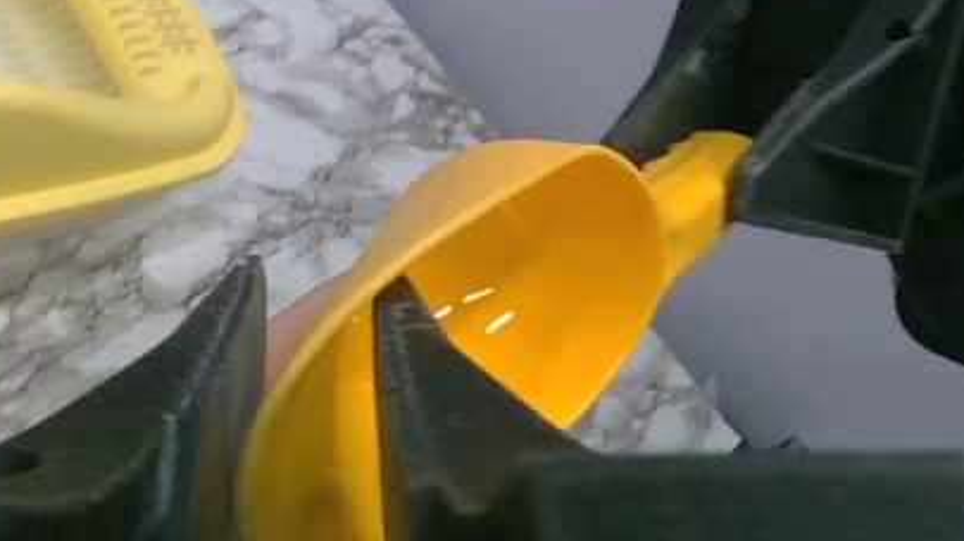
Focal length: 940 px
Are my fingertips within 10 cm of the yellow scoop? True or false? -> true
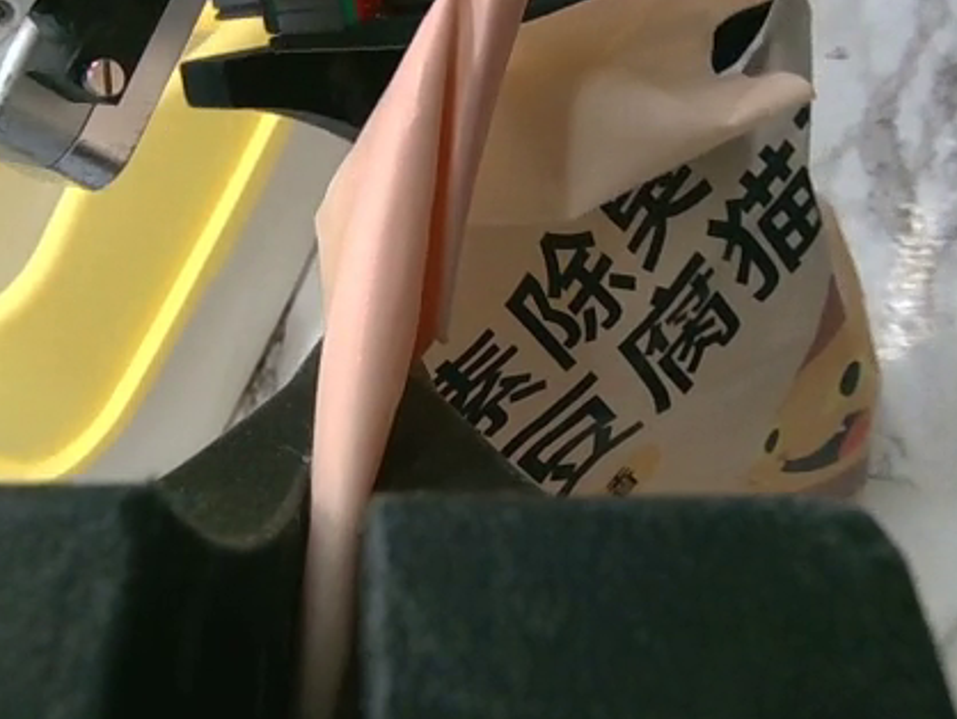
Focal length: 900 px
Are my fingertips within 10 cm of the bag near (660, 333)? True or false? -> true
